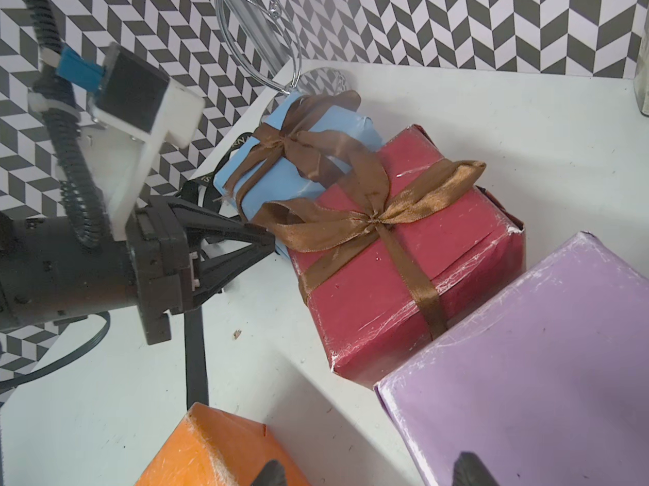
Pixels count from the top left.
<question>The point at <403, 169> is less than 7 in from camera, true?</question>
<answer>No</answer>
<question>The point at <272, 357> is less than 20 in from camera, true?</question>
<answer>Yes</answer>
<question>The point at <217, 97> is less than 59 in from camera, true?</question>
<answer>Yes</answer>
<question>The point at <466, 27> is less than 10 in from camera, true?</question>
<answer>No</answer>
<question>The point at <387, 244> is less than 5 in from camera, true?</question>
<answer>No</answer>
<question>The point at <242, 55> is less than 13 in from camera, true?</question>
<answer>No</answer>
